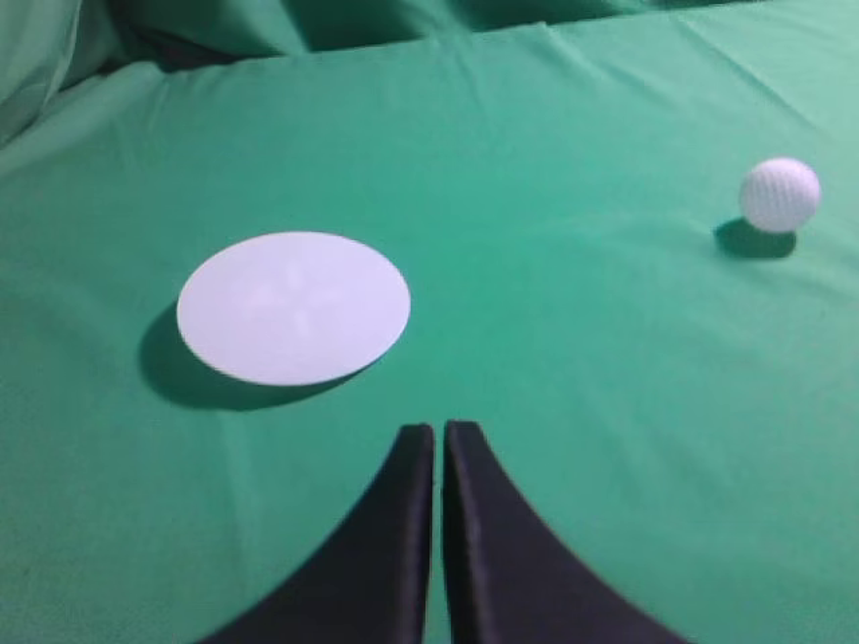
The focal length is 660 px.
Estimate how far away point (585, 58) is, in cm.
60.0
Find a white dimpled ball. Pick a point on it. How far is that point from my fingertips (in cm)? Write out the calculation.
Where the fingertips would meet: pixel (442, 473), depth ≈ 12.0 cm
White dimpled ball: pixel (780, 195), depth ≈ 34.1 cm
Ahead = object depth - fingertip depth = 34.1 - 12.0 = 22.1 cm
Right of the fingertips ≈ 17.7 cm
Down from the fingertips ≈ -8.5 cm
Straight-line distance = √(ahead² + right² + down²) = √(22.1² + 17.7² + (-8.5)²) = 29.6 cm
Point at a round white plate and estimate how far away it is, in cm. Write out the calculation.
Location: (287, 309)
Opposite edges: (177, 309), (410, 309)
Size in pixels = 410 - 177 = 233 px
Real size ≈ 11.7 cm
Depth = focal length × real size / size in pixels = 660 × 11.7 / 233 = 33.1 cm
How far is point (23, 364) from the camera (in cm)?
33.3
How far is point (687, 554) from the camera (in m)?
0.234
